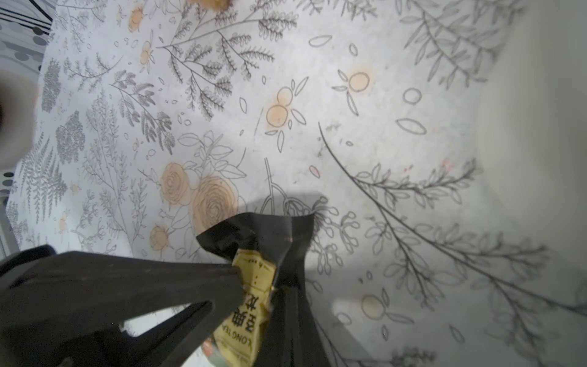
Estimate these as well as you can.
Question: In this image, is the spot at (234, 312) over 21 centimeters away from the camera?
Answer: No.

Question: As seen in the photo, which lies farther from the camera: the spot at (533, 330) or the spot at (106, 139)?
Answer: The spot at (106, 139).

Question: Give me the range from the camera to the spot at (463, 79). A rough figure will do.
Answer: 7 centimeters.

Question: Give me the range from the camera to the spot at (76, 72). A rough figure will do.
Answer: 22 centimeters.

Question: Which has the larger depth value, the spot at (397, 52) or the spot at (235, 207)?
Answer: The spot at (235, 207).

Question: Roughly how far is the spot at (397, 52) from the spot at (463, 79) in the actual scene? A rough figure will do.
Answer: 3 centimeters.

